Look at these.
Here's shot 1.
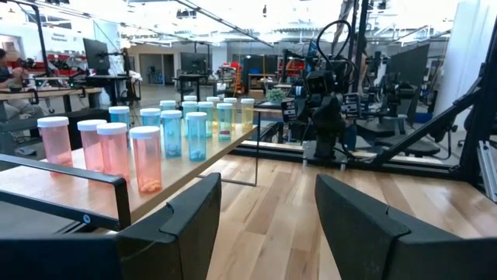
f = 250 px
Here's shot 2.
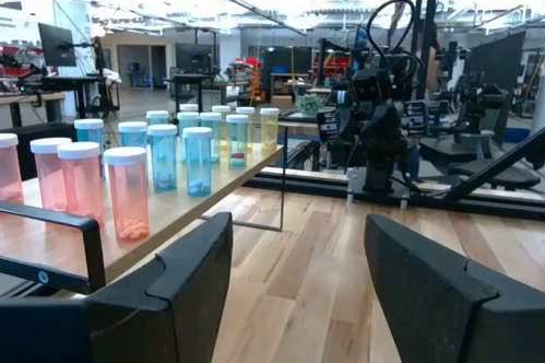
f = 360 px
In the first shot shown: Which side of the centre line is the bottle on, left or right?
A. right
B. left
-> B. left
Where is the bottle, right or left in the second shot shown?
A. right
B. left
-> B. left
